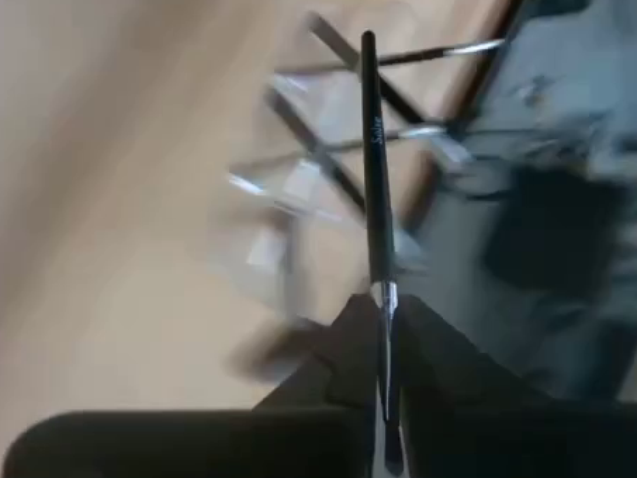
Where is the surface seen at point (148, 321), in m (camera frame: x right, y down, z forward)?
(-0.098, 0.048, 0.269)

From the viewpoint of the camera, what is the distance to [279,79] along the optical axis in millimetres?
287

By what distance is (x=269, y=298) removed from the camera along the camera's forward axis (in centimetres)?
32.5

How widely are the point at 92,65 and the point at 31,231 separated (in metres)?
0.08

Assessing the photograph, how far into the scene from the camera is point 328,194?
33.8 centimetres

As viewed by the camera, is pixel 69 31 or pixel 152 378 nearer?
pixel 69 31

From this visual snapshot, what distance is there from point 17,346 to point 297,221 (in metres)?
0.18

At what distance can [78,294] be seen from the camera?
0.24m

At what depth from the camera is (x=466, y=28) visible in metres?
0.40

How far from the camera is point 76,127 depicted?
0.726 ft

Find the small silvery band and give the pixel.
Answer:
(380, 294)

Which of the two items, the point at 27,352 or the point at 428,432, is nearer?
the point at 428,432

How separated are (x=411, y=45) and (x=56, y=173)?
271 millimetres

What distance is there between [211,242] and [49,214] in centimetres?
8.9

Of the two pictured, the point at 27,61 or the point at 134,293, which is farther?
the point at 134,293

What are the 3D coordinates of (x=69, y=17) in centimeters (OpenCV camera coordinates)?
(-11.2, -10.0, 20.9)

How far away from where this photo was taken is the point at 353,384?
0.209 ft

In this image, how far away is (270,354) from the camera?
338 mm

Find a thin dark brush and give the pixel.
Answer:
(373, 165)
